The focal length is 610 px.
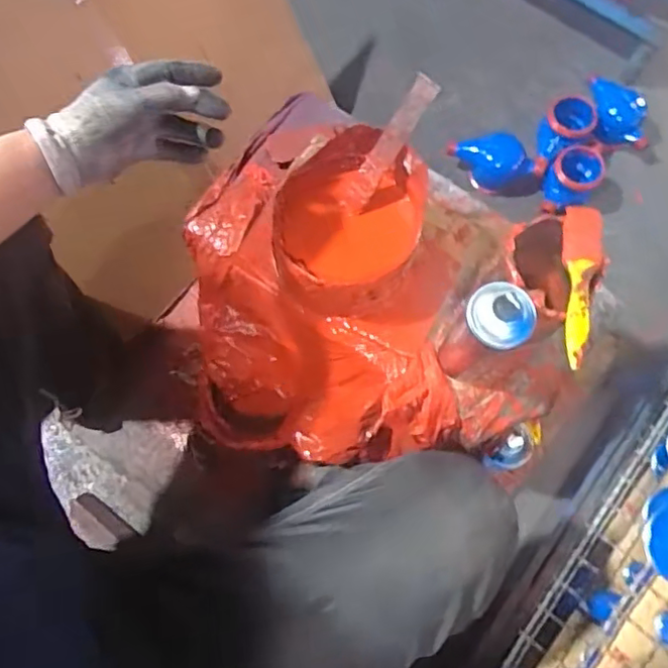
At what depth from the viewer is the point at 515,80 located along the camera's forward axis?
3.860ft

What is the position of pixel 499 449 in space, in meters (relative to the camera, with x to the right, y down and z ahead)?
(0.200, 0.140, 0.731)

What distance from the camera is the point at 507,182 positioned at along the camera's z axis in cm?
105.8

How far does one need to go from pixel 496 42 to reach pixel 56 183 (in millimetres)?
995

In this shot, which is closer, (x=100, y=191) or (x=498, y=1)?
(x=100, y=191)

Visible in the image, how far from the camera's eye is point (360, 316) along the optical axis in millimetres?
725

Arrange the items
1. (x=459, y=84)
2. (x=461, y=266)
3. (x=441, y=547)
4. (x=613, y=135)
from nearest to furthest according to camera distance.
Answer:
(x=441, y=547)
(x=461, y=266)
(x=613, y=135)
(x=459, y=84)

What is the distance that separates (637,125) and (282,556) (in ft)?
3.22

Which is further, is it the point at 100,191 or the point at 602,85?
the point at 602,85

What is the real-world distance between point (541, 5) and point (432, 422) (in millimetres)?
879

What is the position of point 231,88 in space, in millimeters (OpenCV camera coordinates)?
(-170, -407, 1003)

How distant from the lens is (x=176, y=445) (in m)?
0.91

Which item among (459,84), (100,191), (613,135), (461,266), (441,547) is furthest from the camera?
(459,84)

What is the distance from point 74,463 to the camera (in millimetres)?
911

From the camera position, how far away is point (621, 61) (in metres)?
1.10

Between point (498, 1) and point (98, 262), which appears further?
point (498, 1)

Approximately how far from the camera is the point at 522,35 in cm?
116.0

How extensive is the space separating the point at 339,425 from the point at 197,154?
0.38 m

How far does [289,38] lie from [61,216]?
1.502ft

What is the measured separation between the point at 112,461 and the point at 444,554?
24.43 inches

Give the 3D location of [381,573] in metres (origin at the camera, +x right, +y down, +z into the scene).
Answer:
(0.036, 0.180, 0.456)

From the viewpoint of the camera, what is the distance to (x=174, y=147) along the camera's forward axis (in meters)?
0.56

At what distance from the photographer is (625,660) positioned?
1.844ft
